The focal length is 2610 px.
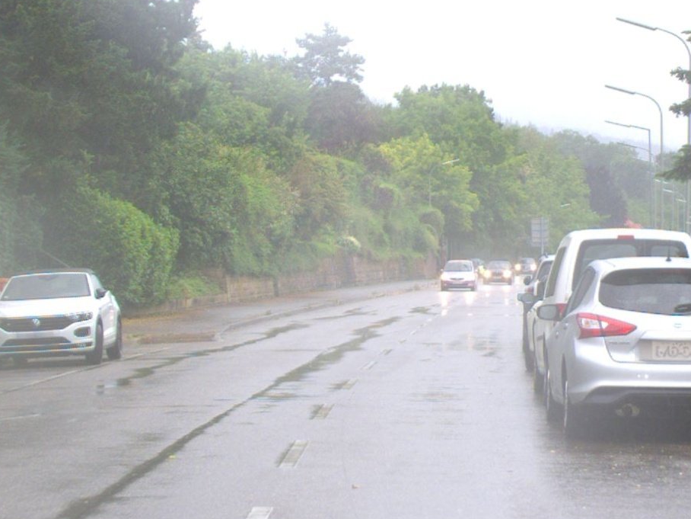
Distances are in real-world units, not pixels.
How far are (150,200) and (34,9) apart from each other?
5.41 m

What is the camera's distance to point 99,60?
209 ft

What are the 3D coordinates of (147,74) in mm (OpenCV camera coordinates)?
(-4900, -4531, 64510)

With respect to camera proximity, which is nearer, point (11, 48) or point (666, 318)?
point (666, 318)

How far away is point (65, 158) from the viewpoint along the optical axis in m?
62.9

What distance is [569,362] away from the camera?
2455 centimetres

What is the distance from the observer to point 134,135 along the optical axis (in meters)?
65.8

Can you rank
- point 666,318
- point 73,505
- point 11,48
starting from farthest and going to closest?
point 11,48
point 666,318
point 73,505

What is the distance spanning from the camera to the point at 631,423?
21055 millimetres

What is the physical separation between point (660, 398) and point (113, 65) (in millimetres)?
43484

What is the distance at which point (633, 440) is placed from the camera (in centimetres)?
2099

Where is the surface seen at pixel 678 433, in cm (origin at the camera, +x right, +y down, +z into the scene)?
(274, 142, 2140)

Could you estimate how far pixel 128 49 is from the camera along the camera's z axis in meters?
64.2

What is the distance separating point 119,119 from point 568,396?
42.3m

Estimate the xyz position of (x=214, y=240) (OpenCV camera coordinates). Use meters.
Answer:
(-3.60, -0.53, 71.40)

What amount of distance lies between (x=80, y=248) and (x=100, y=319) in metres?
24.1

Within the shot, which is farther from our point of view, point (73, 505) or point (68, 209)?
point (68, 209)

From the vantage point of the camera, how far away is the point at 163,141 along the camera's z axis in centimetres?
6799

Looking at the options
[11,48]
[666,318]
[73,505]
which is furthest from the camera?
[11,48]

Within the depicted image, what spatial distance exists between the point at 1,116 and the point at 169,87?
17.7 ft

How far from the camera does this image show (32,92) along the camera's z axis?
6437 cm

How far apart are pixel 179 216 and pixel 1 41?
26.8ft

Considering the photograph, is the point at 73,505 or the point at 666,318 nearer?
the point at 73,505
